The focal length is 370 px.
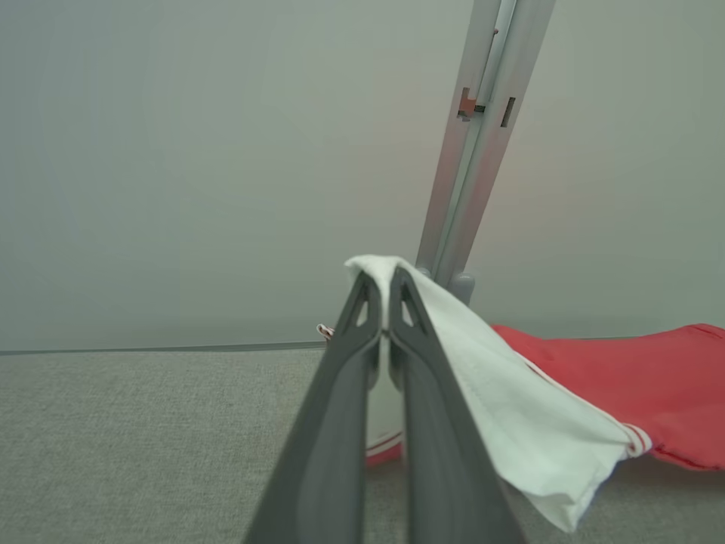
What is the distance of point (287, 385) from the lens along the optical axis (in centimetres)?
24.8

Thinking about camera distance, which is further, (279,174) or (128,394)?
(279,174)

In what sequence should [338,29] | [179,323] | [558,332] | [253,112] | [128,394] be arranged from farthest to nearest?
[558,332] → [179,323] → [253,112] → [338,29] → [128,394]

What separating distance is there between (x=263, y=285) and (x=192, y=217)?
0.449 feet

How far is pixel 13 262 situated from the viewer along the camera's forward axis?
1.590ft

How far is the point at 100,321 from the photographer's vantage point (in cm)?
55.5

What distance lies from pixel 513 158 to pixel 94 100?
1.577ft

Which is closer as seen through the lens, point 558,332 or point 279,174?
point 279,174

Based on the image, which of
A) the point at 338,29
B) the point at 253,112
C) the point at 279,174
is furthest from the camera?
the point at 279,174

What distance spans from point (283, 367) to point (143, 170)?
322 mm

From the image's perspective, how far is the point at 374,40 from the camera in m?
0.367

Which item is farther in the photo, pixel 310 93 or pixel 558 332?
pixel 558 332

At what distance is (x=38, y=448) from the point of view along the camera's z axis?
19.1 cm

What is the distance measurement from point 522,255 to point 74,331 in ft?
2.268

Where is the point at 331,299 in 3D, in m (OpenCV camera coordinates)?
(-0.046, 0.042, 0.572)

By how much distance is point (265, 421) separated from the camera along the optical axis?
22.0 cm

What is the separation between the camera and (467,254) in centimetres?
53.5

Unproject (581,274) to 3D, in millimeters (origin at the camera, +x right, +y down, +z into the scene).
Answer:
(352, 4, 575)

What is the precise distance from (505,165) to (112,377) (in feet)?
1.488

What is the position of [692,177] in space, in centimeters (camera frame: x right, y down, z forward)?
(47.1, -13.4, 48.8)

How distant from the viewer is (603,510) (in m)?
0.200

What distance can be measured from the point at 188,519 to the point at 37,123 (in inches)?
17.49

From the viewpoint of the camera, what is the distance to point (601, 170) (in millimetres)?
468
